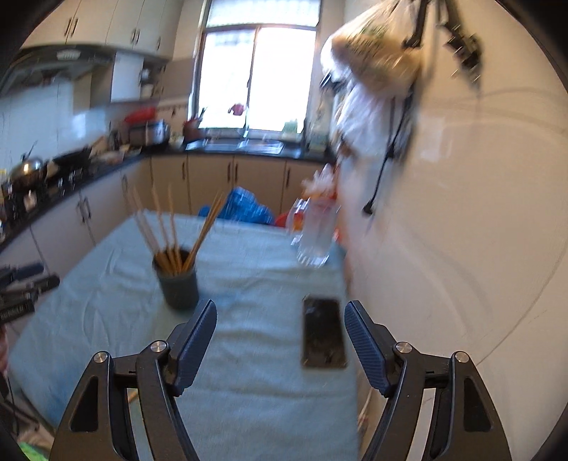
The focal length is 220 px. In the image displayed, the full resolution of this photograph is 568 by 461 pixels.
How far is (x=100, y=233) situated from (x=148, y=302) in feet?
3.645

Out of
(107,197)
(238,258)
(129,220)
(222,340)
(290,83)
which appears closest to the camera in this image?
(222,340)

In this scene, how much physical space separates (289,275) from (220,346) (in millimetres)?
238

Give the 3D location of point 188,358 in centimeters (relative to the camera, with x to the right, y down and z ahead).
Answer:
(-3.7, 4.6, 7.4)

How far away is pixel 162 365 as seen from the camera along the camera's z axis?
0.216 feet

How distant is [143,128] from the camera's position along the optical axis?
1.271 metres

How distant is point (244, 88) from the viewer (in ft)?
5.371

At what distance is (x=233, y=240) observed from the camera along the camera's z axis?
603 mm

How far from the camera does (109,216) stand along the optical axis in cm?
110.0

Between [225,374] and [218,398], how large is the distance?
0.044m

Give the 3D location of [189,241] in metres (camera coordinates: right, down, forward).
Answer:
(-0.253, -0.011, 0.573)

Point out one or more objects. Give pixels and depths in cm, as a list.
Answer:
- holder (177, 285): 34.2 cm
- black phone (323, 331): 37.5 cm

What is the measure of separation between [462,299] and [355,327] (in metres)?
0.285

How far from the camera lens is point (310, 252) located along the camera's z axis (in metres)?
0.545

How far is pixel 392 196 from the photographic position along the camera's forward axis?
53.9 cm

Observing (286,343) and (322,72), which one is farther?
(322,72)

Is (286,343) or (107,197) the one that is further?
(107,197)

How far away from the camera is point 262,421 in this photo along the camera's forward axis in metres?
0.233
